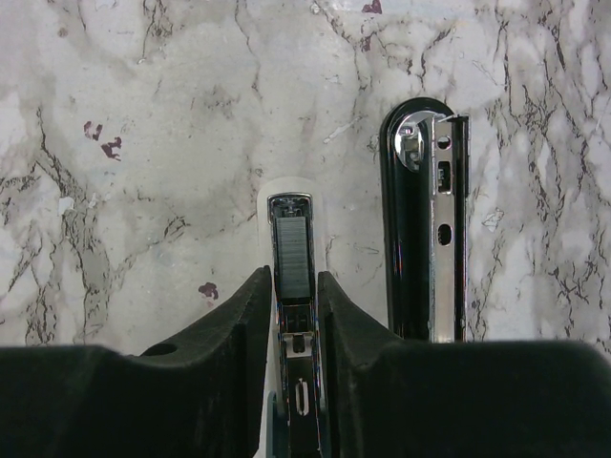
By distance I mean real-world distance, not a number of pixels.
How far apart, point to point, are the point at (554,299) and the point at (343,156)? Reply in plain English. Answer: The distance is about 5.1 in.
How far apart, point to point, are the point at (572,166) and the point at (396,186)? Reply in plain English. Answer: The distance is about 3.6 in.
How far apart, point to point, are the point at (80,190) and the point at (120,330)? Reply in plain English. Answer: The distance is about 2.7 in.
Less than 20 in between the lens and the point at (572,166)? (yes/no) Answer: Yes.
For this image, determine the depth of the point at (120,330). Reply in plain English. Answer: Approximately 6.9 in.
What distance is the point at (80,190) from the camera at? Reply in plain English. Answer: Estimated at 6.7 in.
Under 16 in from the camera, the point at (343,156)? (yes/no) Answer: Yes.
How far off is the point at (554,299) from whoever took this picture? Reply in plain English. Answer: That's 7.4 in.
